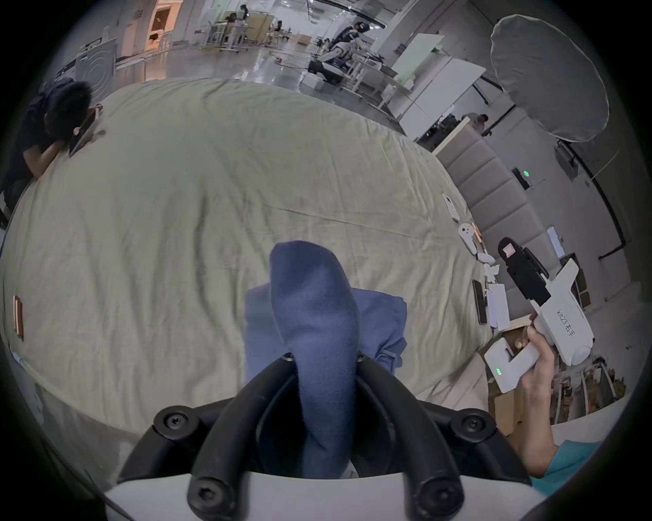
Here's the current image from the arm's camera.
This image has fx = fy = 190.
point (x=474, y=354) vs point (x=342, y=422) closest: point (x=342, y=422)
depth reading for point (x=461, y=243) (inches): 25.6
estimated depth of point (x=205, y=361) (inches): 7.6
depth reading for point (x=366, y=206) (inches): 17.9
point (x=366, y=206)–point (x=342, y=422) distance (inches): 17.6
